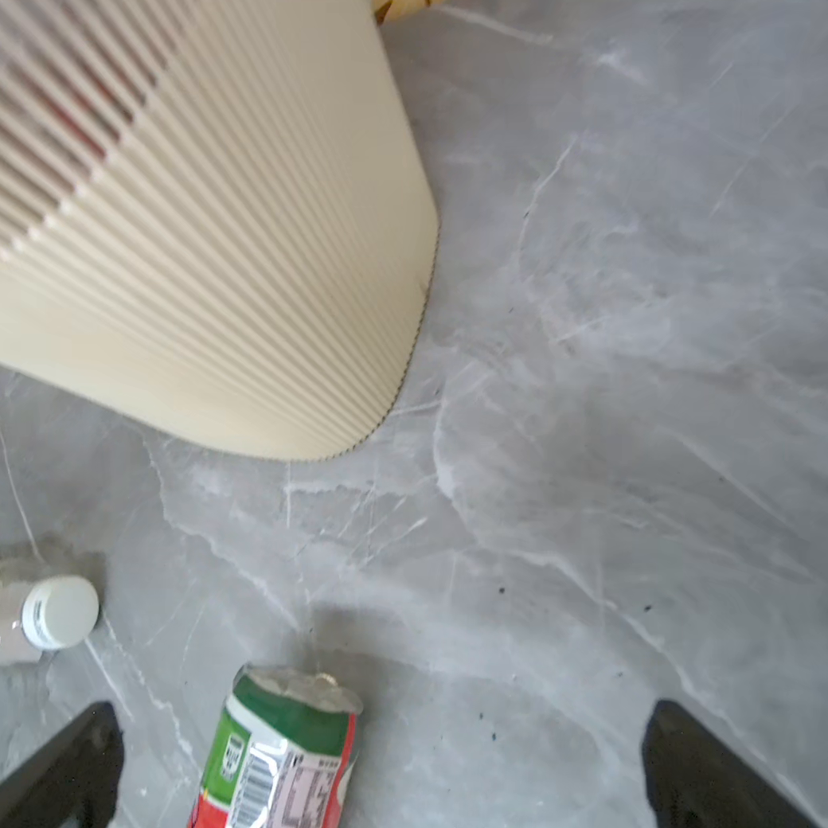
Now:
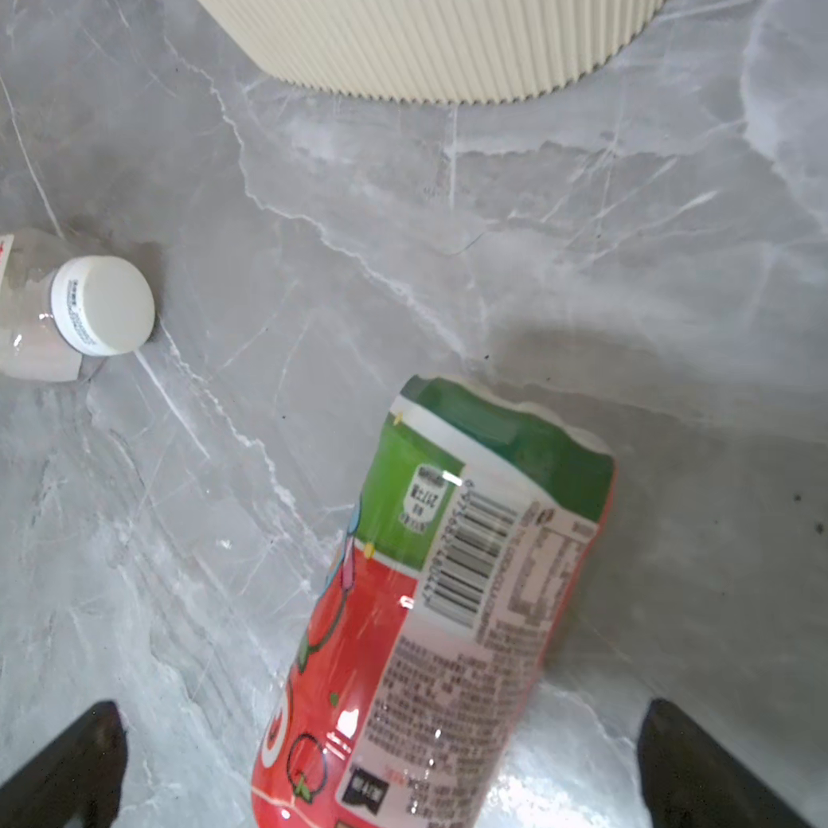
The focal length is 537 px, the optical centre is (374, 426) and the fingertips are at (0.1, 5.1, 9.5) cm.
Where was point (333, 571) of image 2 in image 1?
[189, 811]
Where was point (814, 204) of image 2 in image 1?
[473, 526]
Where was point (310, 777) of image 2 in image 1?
out of view
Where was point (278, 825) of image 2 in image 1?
out of view
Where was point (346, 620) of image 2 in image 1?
out of view
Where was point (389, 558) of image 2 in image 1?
[215, 799]
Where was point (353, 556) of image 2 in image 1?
[198, 800]
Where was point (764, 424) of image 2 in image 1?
[460, 668]
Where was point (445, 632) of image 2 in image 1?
out of view
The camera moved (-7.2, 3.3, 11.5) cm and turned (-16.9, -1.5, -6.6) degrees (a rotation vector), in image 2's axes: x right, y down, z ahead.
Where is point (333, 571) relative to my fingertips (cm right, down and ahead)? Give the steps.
Same point in image 1: (189, 811)
Lens distortion: small
With the camera's turn undone = (189, 811) rotated by (16.9, 1.5, 6.6) degrees = (200, 588)
Parallax in x = 200 - 333 = -133 px
Pixels from centre = 200 - 374 = -174 px
Depth = (focal length * move right - pixels from centre * move ahead) / parallax = (537 * (-7.2) - (-174) * 11.5) / (-133) = (-3866.4 - (-2001)) / (-133) = -1865.4 / (-133) = 14.0 cm
Right of the camera ≈ -1.1 cm
Down from the camera ≈ 3.6 cm
From the fingertips = (right, down, depth) - fingertips = (-1.1, 3.6, 14.0) - (0.1, 5.1, 9.5) = (-1.2, -1.5, 4.5) cm
Between the fingers? no
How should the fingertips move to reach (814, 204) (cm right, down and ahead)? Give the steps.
Same point in image 1: (473, 526)
Lens distortion: small
With the camera's turn undone = (473, 526) rotated by (16.9, 1.5, 6.6) degrees = (483, 378)
Parallax in x = 483 - 814 = -331 px
Pixels from centre = 483 - 374 = 109 px
Depth = (focal length * move right - pixels from centre * move ahead) / parallax = (537 * (-7.2) - 109 * 11.5) / (-331) = (-3866.4 - 1253.5) / (-331) = -5119.9 / (-331) = 15.5 cm
Right of the camera ≈ 12.7 cm
Down from the camera ≈ -6.0 cm
From the fingertips = (right, down, depth) - fingertips = (12.7, -6.0, 15.5) - (0.1, 5.1, 9.5) = (12.6, -11.1, 6.0) cm
Between the fingers? no
